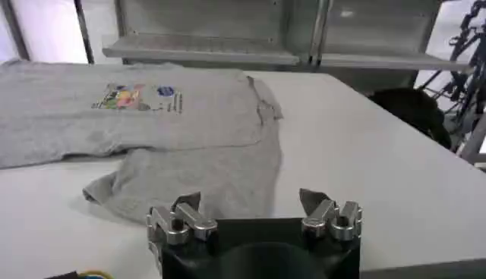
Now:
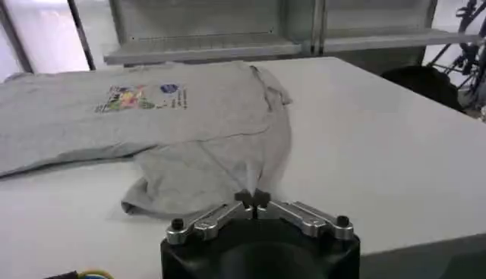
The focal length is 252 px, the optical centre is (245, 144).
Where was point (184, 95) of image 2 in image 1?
[180, 100]
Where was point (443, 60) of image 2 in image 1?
[434, 85]
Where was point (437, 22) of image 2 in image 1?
[431, 48]
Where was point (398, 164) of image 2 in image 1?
[374, 189]
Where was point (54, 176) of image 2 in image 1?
[46, 171]
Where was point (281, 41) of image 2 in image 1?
[280, 51]
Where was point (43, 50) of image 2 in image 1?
[41, 34]
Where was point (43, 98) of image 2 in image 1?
[39, 89]
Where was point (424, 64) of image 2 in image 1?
[415, 86]
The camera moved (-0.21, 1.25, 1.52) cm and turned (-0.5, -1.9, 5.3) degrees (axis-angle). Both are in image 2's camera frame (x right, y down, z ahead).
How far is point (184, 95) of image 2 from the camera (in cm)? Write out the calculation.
In image 1: (180, 100)
Lens distortion: small
With the camera's turn undone = (180, 100) rotated by (0.5, 1.9, -5.3) degrees = (185, 104)
Disparity in y = 104 - 95 = 9 px, too small to triangulate
Depth ≈ 45.5 cm
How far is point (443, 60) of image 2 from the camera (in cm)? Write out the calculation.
In image 1: (434, 85)
Lens distortion: small
With the camera's turn undone = (434, 85) rotated by (0.5, 1.9, -5.3) degrees = (441, 63)
Disparity in y = 63 - 60 = 3 px, too small to triangulate
Depth ≈ 179.7 cm
